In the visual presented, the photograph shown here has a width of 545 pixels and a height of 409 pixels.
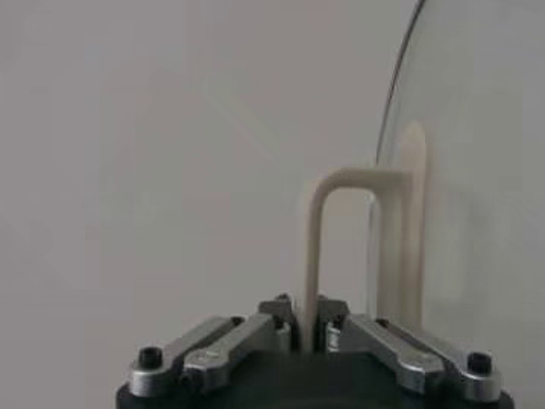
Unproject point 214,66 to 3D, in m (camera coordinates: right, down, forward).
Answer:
(-0.067, -0.160, 0.575)

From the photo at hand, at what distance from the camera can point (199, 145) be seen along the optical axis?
1.913 ft

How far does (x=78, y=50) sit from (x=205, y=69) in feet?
0.505

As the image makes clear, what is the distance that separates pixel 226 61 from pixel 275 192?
16.1 centimetres

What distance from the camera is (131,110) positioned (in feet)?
1.927

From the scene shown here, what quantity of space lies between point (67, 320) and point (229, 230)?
0.228 m

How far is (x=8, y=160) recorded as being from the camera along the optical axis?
0.605m

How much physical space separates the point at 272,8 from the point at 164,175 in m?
0.230

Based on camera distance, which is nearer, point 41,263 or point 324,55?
point 324,55

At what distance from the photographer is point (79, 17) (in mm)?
579

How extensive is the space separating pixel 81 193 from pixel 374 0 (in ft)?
1.345

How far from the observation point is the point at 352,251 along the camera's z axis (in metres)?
0.579

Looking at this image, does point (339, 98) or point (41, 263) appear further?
point (41, 263)

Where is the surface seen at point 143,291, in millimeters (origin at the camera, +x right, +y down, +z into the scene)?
(-153, 102, 601)

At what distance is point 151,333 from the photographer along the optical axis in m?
0.603

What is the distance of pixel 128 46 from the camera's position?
580 millimetres

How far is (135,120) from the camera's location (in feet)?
1.928

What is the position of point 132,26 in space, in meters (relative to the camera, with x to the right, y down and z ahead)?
(-0.163, -0.207, 0.576)

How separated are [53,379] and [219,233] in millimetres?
273

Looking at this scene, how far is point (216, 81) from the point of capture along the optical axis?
22.68 inches
